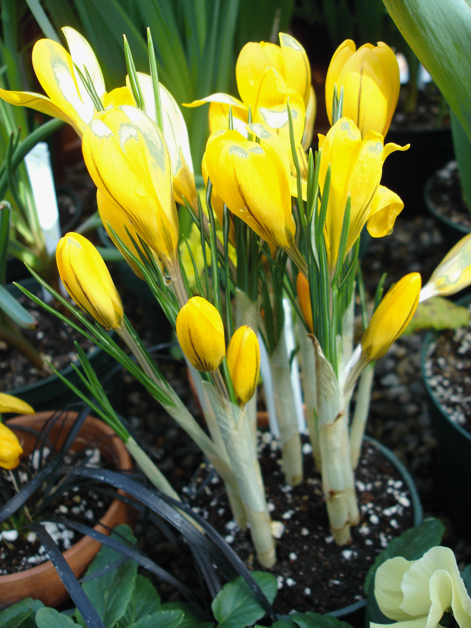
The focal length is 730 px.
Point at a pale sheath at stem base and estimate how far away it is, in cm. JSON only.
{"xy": [286, 414], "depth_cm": 30.5}
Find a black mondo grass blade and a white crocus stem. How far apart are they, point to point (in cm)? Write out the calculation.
Black mondo grass blade: pixel (177, 523), depth ≈ 26.9 cm
White crocus stem: pixel (192, 427), depth ≈ 27.4 cm
Offset in the image plane ≈ 3.5 cm
Depth offset = 27.4 − 26.9 = 0.5 cm
Straight-line distance = √(offset in the image plane² + depth offset²) = √(3.5² + 0.5²) = 3.5 cm
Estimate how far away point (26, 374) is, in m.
0.415
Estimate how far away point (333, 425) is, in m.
0.267
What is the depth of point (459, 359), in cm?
40.8
